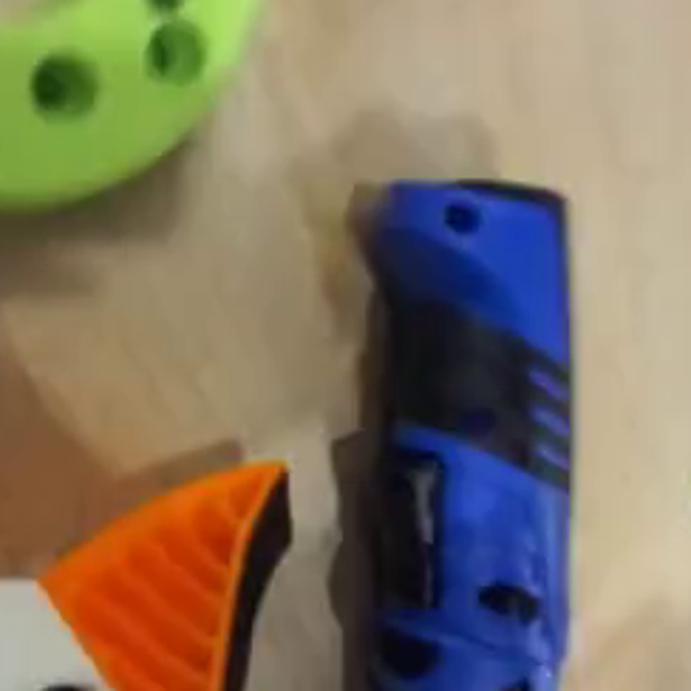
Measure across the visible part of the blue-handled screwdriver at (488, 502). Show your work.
Actual size ≈ 5.0 cm
Endpoints: (356, 499), (568, 504)
Size in pixels = √((568 − 356)² + (504 − 499)²) = 212 px
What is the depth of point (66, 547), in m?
0.20
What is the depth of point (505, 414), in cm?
21.5
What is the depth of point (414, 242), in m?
0.20
